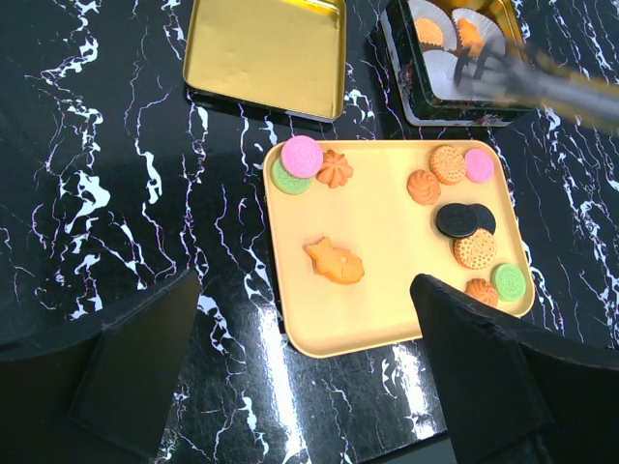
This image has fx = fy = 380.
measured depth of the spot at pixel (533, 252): 47.6cm.
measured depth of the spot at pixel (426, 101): 41.9cm.
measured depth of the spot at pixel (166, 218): 35.3cm.
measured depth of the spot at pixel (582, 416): 6.3cm.
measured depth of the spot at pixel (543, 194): 50.5cm.
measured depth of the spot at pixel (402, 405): 37.8cm.
